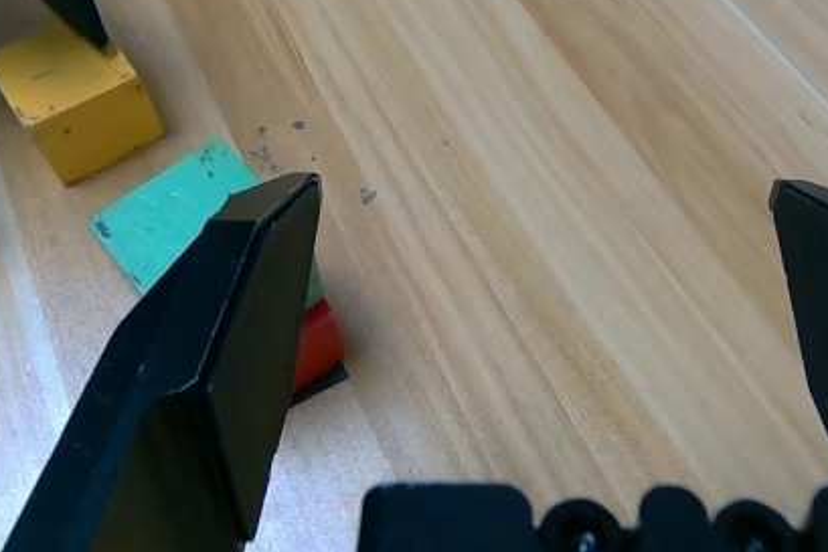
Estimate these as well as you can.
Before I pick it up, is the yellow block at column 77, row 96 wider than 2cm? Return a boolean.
True
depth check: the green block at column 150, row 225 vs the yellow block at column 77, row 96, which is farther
The yellow block.
